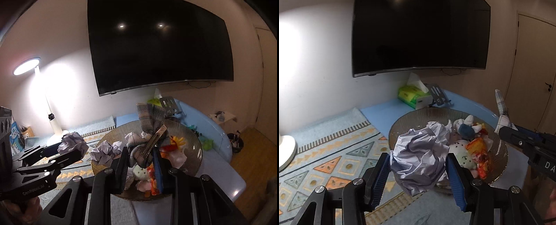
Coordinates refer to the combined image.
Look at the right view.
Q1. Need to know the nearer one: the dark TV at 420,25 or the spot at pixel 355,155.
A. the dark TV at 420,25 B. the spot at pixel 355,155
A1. B

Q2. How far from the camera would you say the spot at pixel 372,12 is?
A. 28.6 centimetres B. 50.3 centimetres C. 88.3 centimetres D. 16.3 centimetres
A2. A

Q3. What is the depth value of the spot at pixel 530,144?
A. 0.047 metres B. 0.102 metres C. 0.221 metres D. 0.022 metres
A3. B

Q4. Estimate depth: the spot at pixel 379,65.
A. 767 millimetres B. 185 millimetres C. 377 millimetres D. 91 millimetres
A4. C

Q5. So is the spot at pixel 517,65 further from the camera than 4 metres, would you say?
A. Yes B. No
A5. B

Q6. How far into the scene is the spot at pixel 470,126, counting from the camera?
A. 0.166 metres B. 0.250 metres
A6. B

